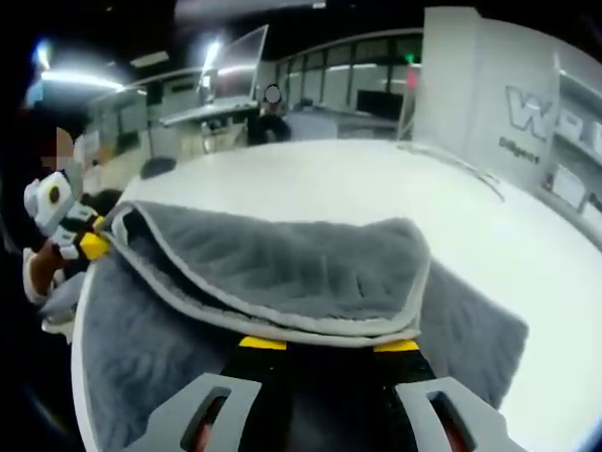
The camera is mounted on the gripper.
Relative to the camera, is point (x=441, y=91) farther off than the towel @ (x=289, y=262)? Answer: yes
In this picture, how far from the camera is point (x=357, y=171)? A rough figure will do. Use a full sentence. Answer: The scene depth at point (x=357, y=171) is 42 centimeters.
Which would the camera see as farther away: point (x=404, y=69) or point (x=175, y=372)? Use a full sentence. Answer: Given point (x=404, y=69) and point (x=175, y=372), the farther one from the lens is point (x=404, y=69).
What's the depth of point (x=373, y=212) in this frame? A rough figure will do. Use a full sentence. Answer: Point (x=373, y=212) is at a depth of 28 centimeters.
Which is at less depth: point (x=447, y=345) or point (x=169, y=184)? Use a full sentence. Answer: For point (x=447, y=345) versus point (x=169, y=184), closer to the camera is point (x=447, y=345).
